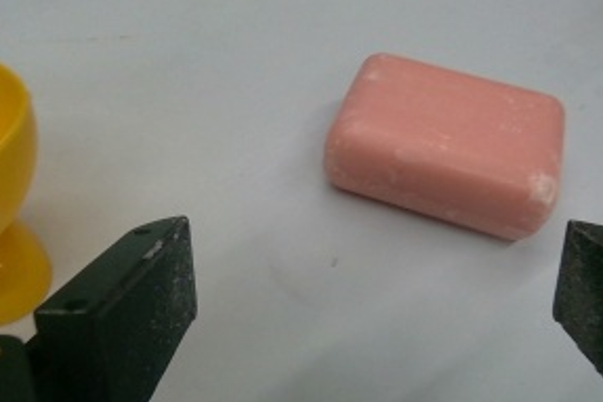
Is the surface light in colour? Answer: Yes, it's a pale grey-white.
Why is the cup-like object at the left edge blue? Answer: It's not blue; it's yellow.
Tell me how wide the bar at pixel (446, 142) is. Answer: 74 mm
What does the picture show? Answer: A pink, rounded block resembling a bar of soap sits on a pale surface between dark gripper jaws, with part of a yellow cup-like object at the left.
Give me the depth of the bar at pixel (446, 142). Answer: 147 mm
